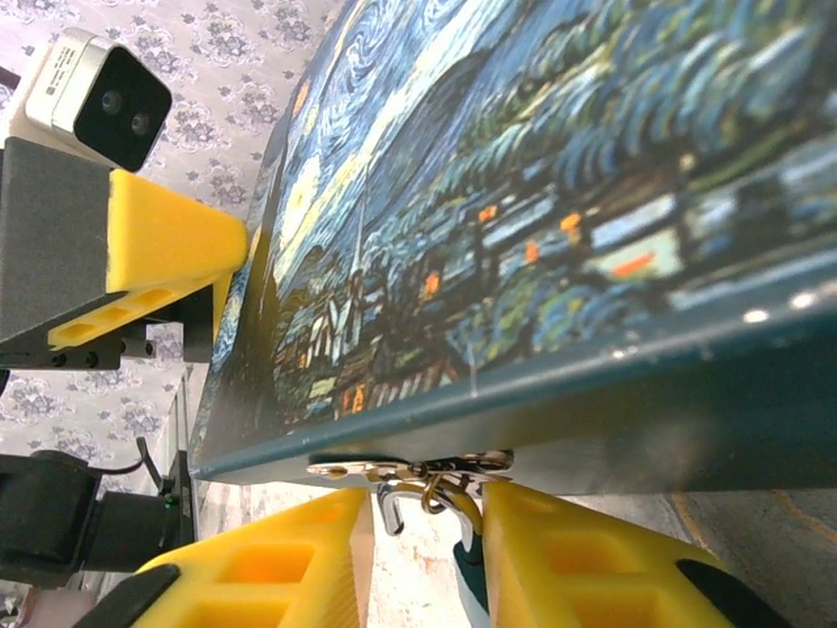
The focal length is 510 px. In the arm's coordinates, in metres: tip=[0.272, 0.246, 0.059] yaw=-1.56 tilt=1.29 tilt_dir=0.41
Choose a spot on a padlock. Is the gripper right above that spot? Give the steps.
Padlock: pixel (425, 495)
Spot straight below the gripper: (426, 508)
Offset right in the image ~ 0.007 m
Offset up in the image ~ -0.001 m
Image right, in the arm's axes = (cos(yaw), sin(yaw)) = (cos(-1.56), sin(-1.56)) = (0.011, -1.000)
Image up, in the arm's axes = (-sin(yaw), cos(yaw)) = (1.000, 0.011)
Move = offset right * image right + offset up * image up = 0.007 * (0.011, -1.000) + (-0.001) * (1.000, 0.011) = (-0.001, -0.007) m
New position = tip + move = (0.272, 0.246) + (-0.001, -0.007) = (0.271, 0.239) m
Length of the move = sqrt((-0.001)**2 + (-0.007)**2) = 0.007 m
Lined up (within 0.02 m)? 0.007 < 0.02, so yes
